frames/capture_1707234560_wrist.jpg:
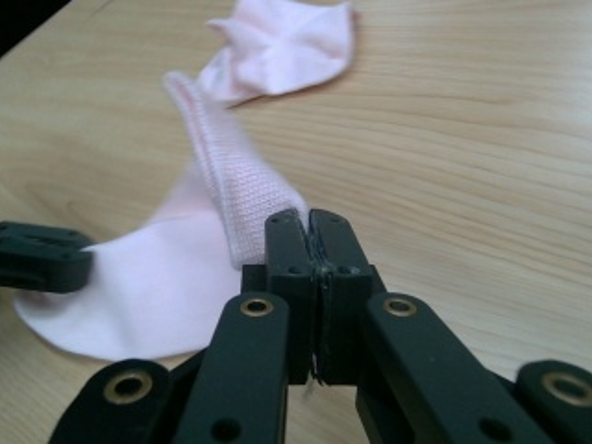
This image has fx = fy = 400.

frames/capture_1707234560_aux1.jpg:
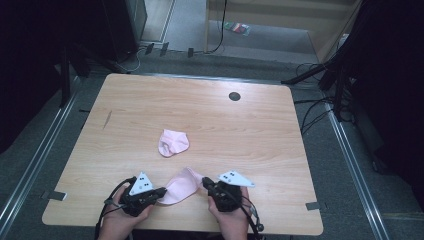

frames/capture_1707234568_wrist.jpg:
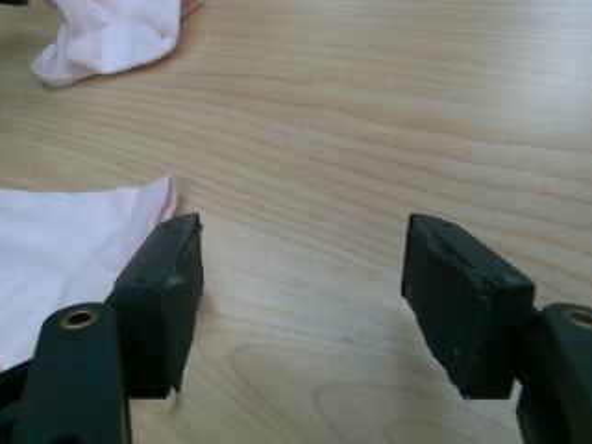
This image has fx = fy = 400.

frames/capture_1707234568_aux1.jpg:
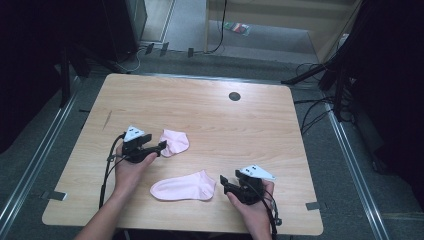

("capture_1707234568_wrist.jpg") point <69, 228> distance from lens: 16.4cm
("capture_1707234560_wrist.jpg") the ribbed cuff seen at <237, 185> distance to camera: 13.7cm
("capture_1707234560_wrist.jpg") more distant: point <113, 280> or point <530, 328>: Point <113, 280>
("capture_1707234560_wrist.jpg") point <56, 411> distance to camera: 15.7cm
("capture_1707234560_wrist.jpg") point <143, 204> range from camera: 21.5cm
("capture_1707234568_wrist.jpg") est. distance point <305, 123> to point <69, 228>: 11.2cm
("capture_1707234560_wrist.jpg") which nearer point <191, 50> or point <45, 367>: Point <45, 367>
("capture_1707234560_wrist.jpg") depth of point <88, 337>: 16.9cm
